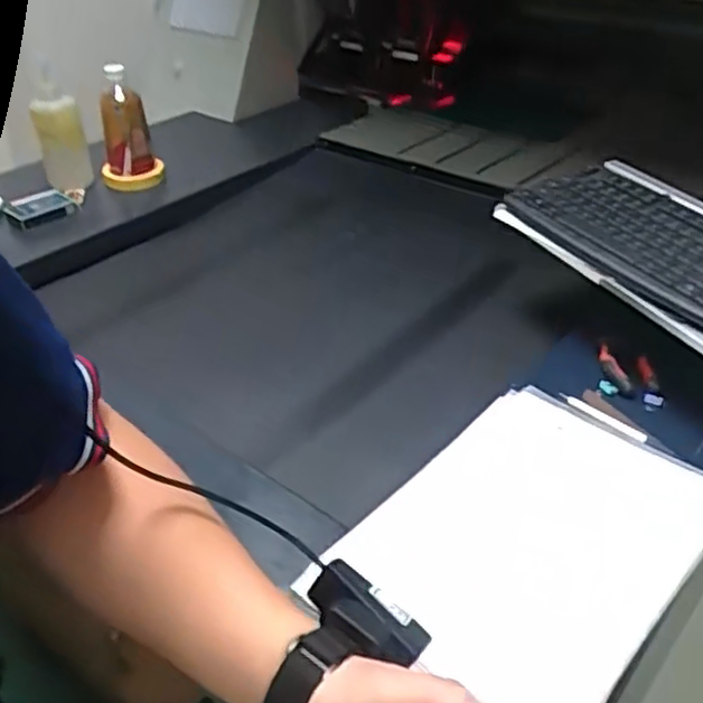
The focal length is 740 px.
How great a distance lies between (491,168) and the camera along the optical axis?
1.267 metres

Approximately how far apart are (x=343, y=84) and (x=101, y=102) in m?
0.664

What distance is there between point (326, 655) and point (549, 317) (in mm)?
627

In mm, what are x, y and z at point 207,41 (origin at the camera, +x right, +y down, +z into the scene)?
(-303, -652, 1560)

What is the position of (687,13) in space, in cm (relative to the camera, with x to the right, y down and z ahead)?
(59.2, -59.4, 130.2)

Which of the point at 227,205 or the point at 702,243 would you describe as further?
the point at 227,205

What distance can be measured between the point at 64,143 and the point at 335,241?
18.24 inches

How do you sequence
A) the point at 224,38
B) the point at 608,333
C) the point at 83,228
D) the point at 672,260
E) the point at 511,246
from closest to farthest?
the point at 672,260 → the point at 608,333 → the point at 511,246 → the point at 83,228 → the point at 224,38

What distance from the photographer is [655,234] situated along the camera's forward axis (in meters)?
0.761

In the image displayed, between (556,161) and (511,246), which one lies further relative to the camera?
(556,161)

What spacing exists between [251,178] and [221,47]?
432 millimetres

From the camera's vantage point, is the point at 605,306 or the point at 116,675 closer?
the point at 605,306

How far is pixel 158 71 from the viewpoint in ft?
5.284

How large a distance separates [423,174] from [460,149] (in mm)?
175

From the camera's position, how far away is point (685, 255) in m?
0.730

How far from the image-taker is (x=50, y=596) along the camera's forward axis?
122.0 cm

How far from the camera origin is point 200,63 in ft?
5.142

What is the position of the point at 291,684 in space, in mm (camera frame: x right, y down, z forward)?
(-30, 164, 365)

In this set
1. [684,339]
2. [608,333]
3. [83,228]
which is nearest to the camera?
[684,339]

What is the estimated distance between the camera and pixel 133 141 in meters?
1.204

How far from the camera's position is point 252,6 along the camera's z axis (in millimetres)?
1506

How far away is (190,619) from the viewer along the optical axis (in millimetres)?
384

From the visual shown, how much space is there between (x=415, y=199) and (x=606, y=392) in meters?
0.587
